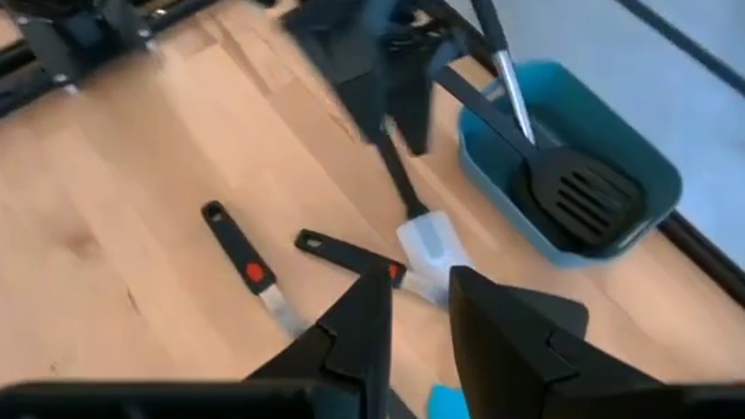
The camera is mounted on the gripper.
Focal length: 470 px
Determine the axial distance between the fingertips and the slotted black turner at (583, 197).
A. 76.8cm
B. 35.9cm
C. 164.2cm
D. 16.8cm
B
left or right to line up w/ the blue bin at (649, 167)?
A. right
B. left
A
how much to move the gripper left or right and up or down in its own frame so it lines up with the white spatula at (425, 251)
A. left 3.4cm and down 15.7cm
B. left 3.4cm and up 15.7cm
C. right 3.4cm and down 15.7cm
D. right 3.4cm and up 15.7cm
C
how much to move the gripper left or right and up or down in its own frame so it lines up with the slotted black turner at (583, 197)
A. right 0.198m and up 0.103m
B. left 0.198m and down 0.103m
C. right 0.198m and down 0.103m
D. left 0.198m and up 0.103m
C
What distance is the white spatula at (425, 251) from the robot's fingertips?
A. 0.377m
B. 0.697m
A
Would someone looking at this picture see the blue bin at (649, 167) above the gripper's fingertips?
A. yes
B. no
A
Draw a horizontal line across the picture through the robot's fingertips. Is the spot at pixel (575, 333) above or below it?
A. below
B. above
A
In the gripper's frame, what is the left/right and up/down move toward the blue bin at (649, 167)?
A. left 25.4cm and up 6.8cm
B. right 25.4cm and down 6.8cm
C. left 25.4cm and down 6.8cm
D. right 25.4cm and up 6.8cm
B
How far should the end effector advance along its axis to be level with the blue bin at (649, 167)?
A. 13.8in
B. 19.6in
A
